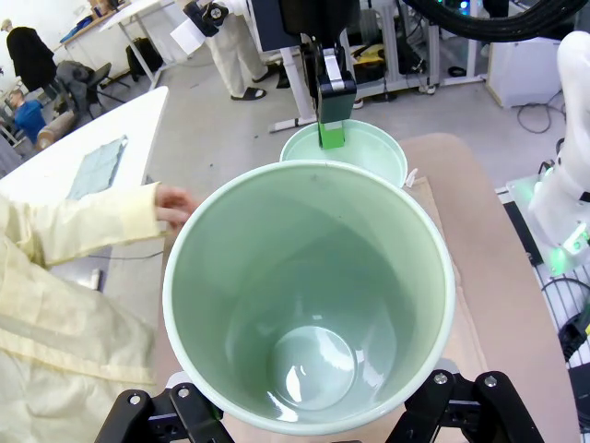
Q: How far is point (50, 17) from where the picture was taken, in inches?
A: 108.9in
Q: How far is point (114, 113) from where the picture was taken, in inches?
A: 39.3in
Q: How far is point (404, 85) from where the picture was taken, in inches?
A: 73.7in
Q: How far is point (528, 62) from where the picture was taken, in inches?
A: 57.2in
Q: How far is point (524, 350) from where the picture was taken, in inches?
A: 13.8in
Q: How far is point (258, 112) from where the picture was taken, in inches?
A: 86.0in
